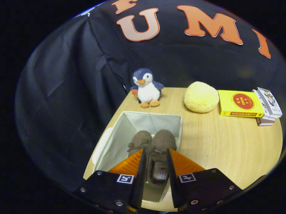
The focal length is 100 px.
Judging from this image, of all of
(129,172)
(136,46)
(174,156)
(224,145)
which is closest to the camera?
(129,172)

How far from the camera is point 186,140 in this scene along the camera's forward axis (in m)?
0.34

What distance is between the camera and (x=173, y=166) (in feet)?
0.27

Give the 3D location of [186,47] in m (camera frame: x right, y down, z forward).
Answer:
(0.233, -0.408, 0.428)

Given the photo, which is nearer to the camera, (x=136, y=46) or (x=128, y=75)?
(x=136, y=46)

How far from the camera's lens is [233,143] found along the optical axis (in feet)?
0.78

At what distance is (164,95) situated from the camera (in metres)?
0.57

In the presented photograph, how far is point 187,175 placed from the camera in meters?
0.06

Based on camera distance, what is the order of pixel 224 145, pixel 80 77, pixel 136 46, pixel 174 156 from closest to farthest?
pixel 174 156, pixel 224 145, pixel 136 46, pixel 80 77

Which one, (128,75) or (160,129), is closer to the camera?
(160,129)

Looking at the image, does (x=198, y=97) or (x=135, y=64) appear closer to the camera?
(x=198, y=97)

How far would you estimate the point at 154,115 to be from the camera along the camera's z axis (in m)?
0.27

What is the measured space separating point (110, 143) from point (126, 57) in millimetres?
741

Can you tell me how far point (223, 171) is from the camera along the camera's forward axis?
0.577 feet

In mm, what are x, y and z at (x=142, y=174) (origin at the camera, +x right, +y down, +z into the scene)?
(-4, 77, 76)

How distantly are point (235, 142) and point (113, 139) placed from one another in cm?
46.7

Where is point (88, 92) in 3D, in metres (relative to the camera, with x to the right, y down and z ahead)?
(-0.491, -0.150, 0.774)

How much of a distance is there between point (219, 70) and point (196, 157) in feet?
1.86

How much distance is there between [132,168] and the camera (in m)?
0.09

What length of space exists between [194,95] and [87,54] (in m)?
0.88

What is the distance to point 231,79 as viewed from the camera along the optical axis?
410mm

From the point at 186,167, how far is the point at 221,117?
411mm

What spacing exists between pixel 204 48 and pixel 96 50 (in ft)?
2.68
